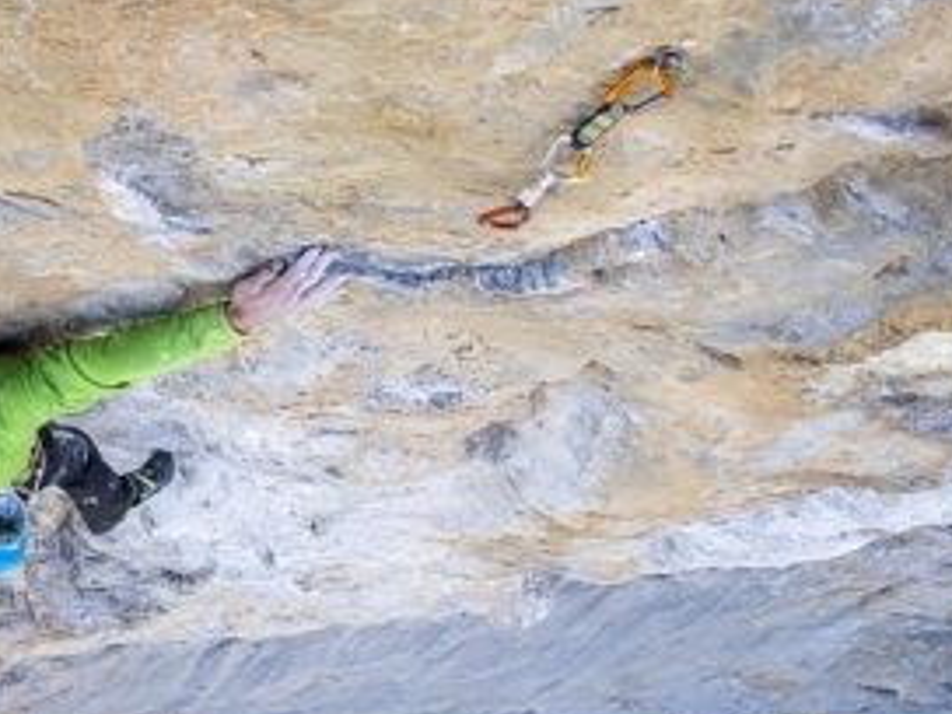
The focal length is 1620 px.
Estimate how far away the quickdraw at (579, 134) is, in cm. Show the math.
Opposite edges: (490, 227), (681, 46)
True size ≈ 41.4 cm
Size in pixels = √((681 - 490)² + (227 - 46)²) = 263 px
Depth = focal length · true size / size in pixels = 1620 · 41.4 / 263 = 255.0 cm
